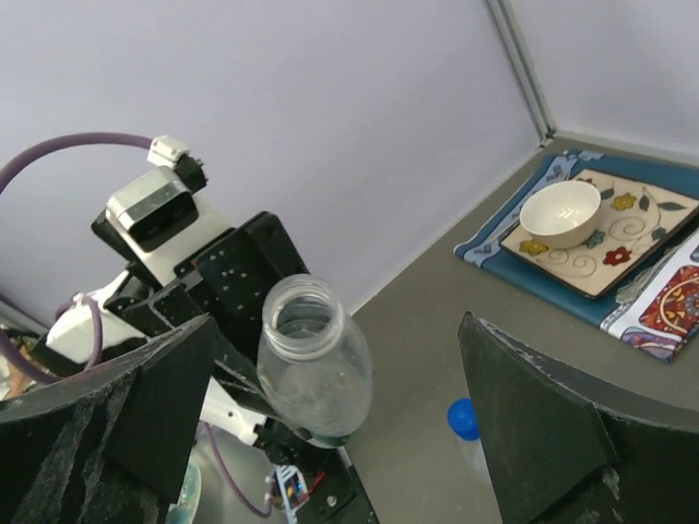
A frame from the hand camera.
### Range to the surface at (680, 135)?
~26.8 inches

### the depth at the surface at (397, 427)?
~25.8 inches

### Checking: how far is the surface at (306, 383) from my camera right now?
~7.8 inches

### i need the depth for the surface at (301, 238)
~33.8 inches

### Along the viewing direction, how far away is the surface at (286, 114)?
~29.5 inches

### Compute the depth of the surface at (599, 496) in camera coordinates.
~2.7 inches

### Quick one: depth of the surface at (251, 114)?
~28.7 inches

